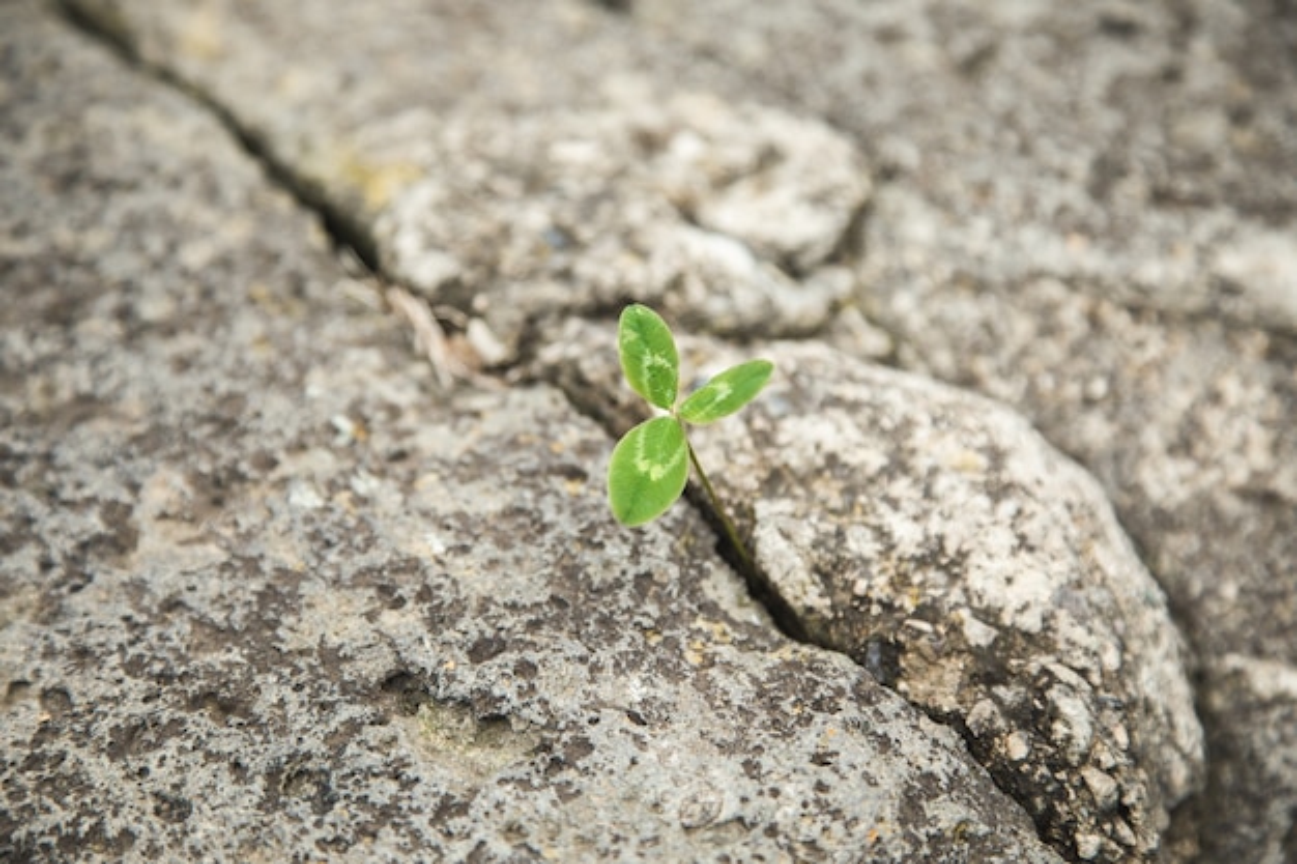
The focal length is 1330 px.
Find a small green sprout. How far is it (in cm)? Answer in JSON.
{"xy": [666, 436], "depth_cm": 20.6}
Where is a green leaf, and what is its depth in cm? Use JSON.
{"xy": [647, 471], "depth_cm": 20.2}
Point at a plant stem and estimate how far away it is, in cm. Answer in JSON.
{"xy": [719, 510], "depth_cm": 21.5}
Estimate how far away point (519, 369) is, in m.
0.245
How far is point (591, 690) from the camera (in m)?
0.200
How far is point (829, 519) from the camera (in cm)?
21.9
